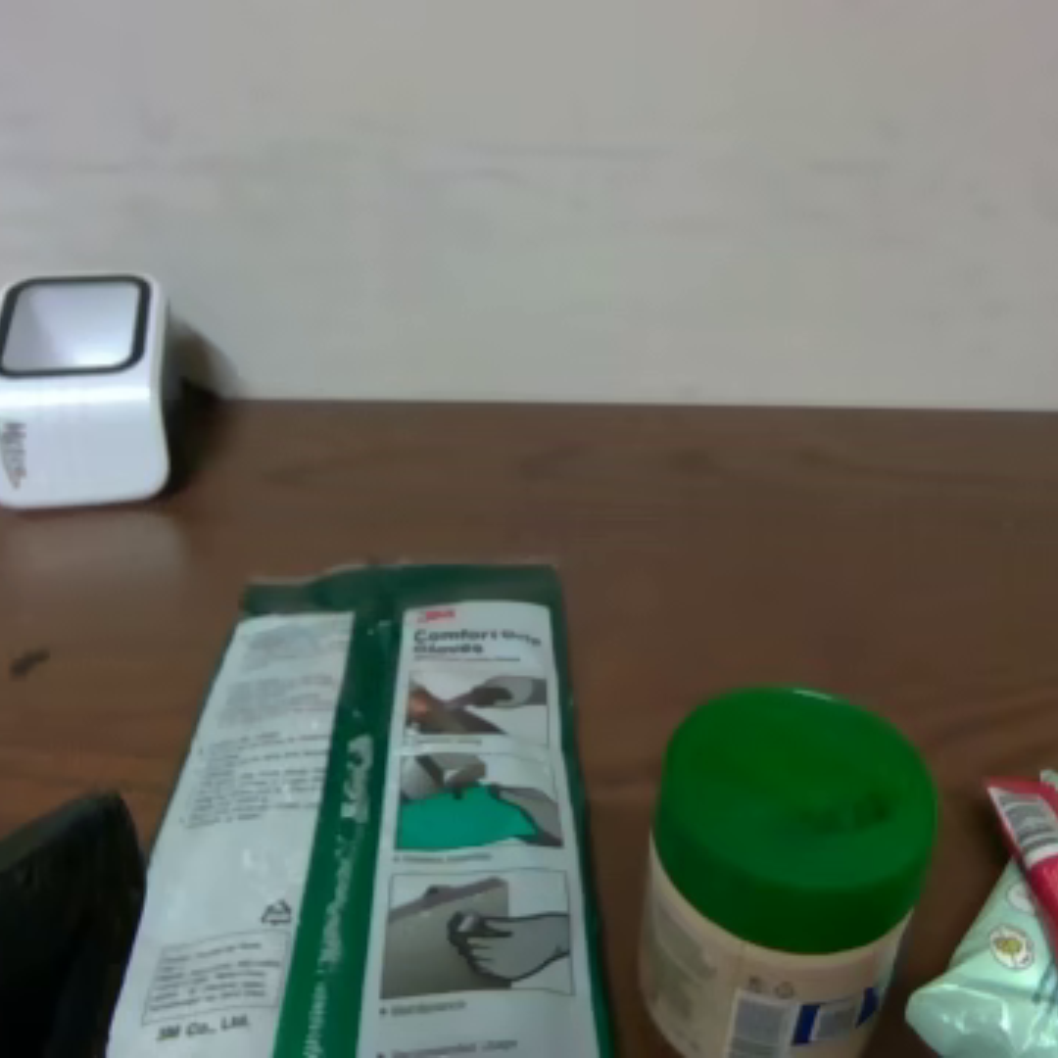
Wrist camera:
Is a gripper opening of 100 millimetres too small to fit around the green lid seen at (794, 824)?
Nope.
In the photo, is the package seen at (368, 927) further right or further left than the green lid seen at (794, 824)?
Left.
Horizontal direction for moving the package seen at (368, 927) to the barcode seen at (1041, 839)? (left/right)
Right.
